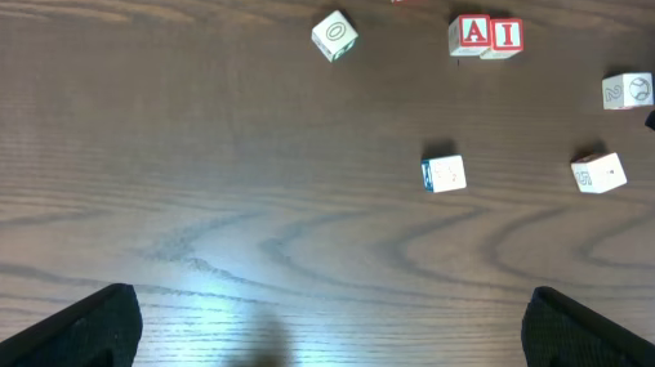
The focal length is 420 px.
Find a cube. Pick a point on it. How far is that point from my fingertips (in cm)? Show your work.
Where the fingertips would meet: at (323, 307), depth ≈ 9.5 cm
Cube: at (598, 170), depth ≈ 38.8 cm
Ahead = object depth - fingertip depth = 38.8 - 9.5 = 29.3 cm
Right of the fingertips ≈ 25.4 cm
Down from the fingertips ≈ -2.3 cm
Total distance = √(ahead² + right² + down²) = √(29.3² + 25.4² + (-2.3)²) = 38.8 cm
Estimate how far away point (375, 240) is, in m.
0.403
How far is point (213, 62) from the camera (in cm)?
39.9
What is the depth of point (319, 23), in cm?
37.6
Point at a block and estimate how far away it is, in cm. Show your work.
Location: (334, 35)
Edges: (322, 20), (346, 51)
Size in pixels = √((346 - 322)² + (51 - 20)²) = 39 px
Actual size ≈ 3.5 cm
Depth = focal length · actual size / size in pixels = 420 · 3.5 / 39 = 37.7 cm
